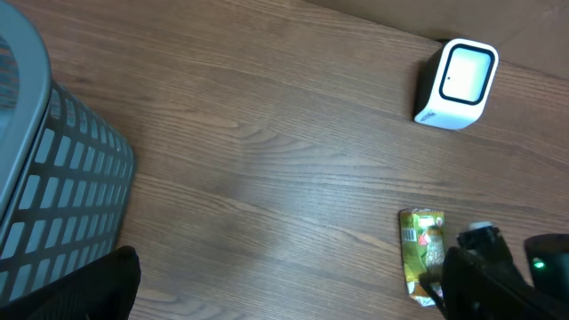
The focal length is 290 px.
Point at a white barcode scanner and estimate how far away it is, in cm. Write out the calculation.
Position in the image: (457, 74)
Edges: (444, 128), (466, 40)
Span in pixels = √((466 - 444)² + (128 - 40)²) = 91 px
True span ≈ 13.8 cm
Depth = focal length · true span / span in pixels = 290 · 13.8 / 91 = 44.0 cm
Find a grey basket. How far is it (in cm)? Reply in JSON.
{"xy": [68, 164], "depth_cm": 25.3}
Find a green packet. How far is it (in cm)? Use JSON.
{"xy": [421, 220], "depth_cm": 44.3}
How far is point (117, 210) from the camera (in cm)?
40.1
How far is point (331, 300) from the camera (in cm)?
44.7
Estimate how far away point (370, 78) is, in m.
0.51
